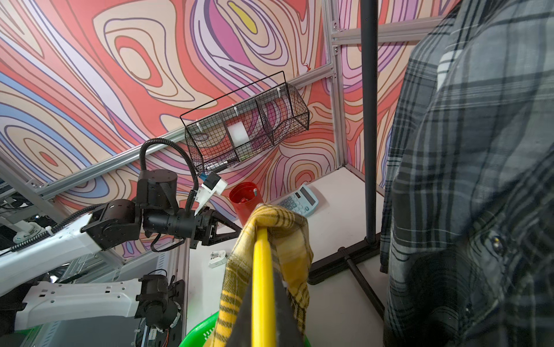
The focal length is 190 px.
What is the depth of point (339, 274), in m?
0.518
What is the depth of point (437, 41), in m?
0.228
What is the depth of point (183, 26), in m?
0.523
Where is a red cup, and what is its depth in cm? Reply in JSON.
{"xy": [247, 203], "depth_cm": 62.1}
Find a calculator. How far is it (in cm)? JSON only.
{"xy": [303, 201], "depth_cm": 72.4}
